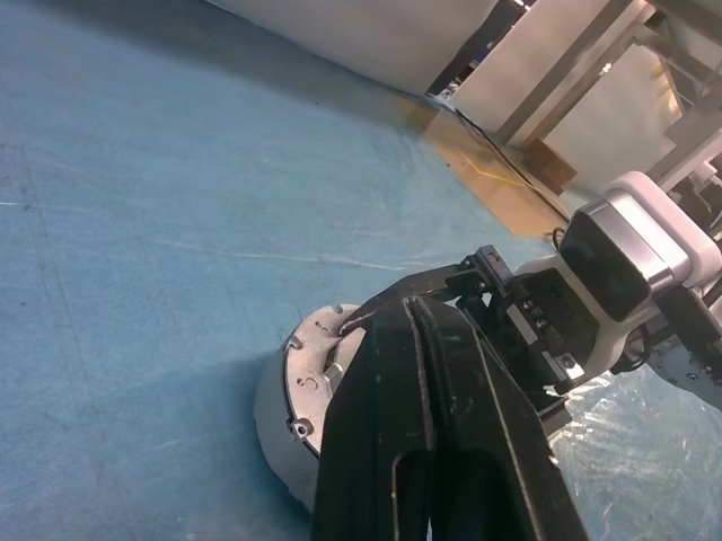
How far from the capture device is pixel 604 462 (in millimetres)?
336

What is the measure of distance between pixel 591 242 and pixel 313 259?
0.602 ft

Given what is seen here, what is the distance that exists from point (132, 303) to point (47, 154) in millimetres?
111

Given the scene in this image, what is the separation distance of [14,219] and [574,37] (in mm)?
1073

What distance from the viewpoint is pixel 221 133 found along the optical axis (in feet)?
1.191

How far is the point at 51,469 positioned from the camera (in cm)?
14.1

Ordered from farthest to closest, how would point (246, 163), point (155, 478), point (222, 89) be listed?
point (222, 89), point (246, 163), point (155, 478)

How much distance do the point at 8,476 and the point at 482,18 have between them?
3.241 feet

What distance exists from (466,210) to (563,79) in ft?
2.083

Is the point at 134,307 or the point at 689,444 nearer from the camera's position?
the point at 134,307

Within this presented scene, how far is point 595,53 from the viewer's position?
0.989 m

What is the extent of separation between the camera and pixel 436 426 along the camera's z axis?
2.54 inches

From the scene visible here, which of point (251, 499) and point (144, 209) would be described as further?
point (144, 209)

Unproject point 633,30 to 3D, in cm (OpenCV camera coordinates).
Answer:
(60.0, -54.6, 98.1)

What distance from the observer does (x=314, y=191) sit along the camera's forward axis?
0.381 metres

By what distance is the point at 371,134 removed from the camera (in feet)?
1.926

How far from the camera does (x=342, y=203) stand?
39.6cm

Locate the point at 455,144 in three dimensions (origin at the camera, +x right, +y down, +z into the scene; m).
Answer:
(0.168, -0.241, 0.825)

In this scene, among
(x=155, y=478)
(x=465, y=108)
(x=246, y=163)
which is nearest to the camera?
(x=155, y=478)

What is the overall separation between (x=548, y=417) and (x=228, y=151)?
0.290 metres

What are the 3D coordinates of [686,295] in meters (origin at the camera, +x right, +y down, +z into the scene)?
(0.113, 0.007, 0.155)

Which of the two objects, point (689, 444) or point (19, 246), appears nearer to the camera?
point (19, 246)

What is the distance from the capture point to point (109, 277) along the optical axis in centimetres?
20.6
